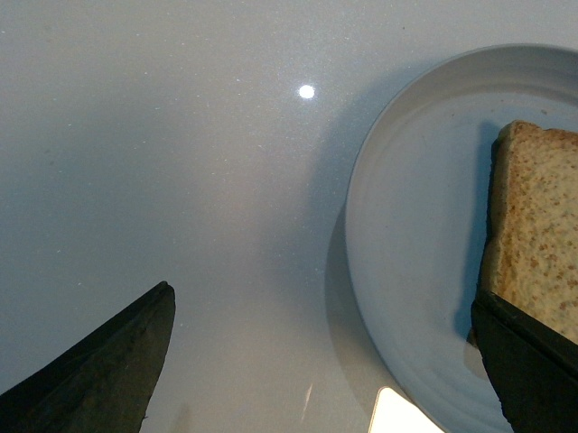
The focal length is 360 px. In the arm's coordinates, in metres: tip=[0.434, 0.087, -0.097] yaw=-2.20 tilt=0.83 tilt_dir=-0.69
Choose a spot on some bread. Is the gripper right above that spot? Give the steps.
Bread: pixel (537, 234)
Where the gripper would land: (290, 312)
Error right in the picture ~ 0.105 m
Error up in the picture ~ 0.034 m
Picture right, in the arm's axes = (cos(yaw), sin(yaw)) = (cos(-2.20), sin(-2.20)) = (-0.589, -0.808)
Picture up, in the arm's axes = (-sin(yaw), cos(yaw)) = (0.808, -0.589)
Move = error right * picture right + error up * picture up = 0.105 * (-0.589, -0.808) + 0.034 * (0.808, -0.589) = (-0.034, -0.105) m
Goal = tip + move = (0.434, 0.087) + (-0.034, -0.105) = (0.400, -0.018) m
Length of the move = sqrt((-0.034)**2 + (-0.105)**2) = 0.110 m
Lined up (within 0.02 m)? 0.110 >= 0.02, so no
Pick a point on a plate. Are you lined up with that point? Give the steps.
Plate: pixel (415, 225)
Where the gripper would land: (290, 312)
Error right in the picture ~ 0.061 m
Error up in the picture ~ 0.044 m
Picture right, in the arm's axes = (cos(yaw), sin(yaw)) = (cos(-2.20), sin(-2.20)) = (-0.589, -0.808)
Picture up, in the arm's axes = (-sin(yaw), cos(yaw)) = (0.808, -0.589)
Move = error right * picture right + error up * picture up = 0.061 * (-0.589, -0.808) + 0.044 * (0.808, -0.589) = (0.000, -0.075) m
Goal = tip + move = (0.434, 0.087) + (0.000, -0.075) = (0.434, 0.012) m
Length of the move = sqrt(0.000**2 + (-0.075)**2) = 0.075 m
Lined up (within 0.02 m)? 0.075 >= 0.02, so no
